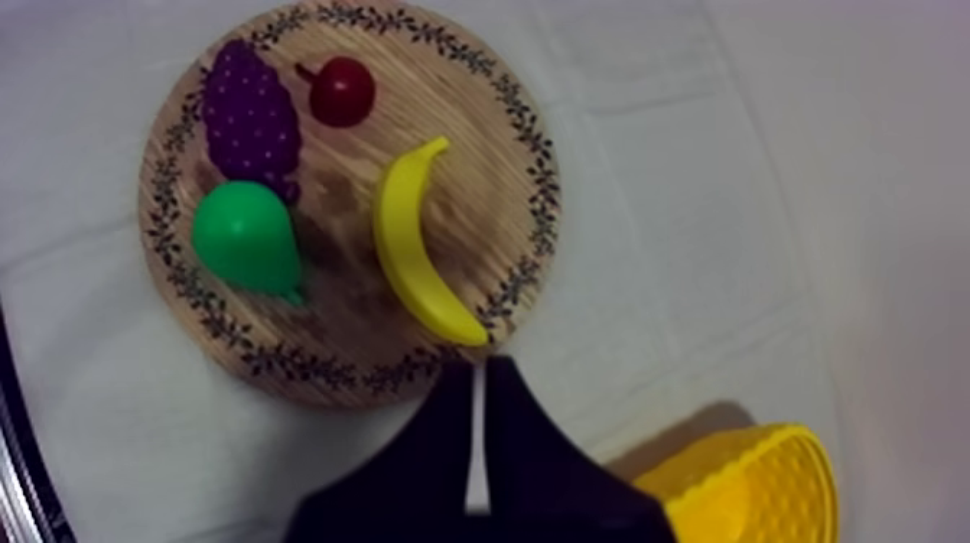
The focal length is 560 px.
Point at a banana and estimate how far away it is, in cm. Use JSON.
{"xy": [426, 295], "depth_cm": 34.9}
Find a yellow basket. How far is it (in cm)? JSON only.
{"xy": [742, 488], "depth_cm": 45.1}
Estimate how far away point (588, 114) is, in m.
0.447
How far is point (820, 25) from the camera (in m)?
0.425
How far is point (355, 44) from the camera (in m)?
0.387
